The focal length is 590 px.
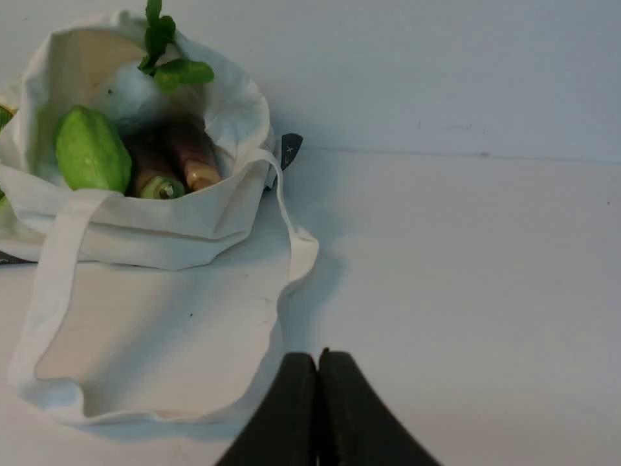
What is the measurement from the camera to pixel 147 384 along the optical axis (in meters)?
0.325

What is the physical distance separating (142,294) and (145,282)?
0.043 ft

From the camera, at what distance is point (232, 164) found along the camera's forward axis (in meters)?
0.469

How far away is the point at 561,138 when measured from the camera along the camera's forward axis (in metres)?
0.562

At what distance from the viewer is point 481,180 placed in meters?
0.540

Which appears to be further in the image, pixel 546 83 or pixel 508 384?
pixel 546 83

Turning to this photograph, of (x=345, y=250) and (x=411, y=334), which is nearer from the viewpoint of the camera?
(x=411, y=334)

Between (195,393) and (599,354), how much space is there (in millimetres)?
239

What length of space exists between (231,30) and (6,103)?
0.721ft

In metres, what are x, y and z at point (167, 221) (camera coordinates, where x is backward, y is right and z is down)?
(-0.366, -0.090, -0.007)

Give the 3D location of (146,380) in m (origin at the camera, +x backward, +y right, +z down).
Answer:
(-0.327, -0.092, 0.083)

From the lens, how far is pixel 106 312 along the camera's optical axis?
0.374 m

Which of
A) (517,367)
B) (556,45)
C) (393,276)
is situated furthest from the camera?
(556,45)

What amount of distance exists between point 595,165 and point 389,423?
21.96 inches

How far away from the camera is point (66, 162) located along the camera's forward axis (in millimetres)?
409

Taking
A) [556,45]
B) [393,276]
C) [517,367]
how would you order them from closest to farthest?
[517,367] < [393,276] < [556,45]

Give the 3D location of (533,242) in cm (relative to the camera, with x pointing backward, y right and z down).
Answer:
(-45.6, 17.2, 0.7)

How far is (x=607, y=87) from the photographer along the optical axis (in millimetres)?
529

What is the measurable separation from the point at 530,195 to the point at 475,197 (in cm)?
4.9

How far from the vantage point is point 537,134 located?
1.840 ft

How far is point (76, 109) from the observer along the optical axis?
1.442ft

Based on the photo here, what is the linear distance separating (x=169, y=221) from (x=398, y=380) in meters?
0.169
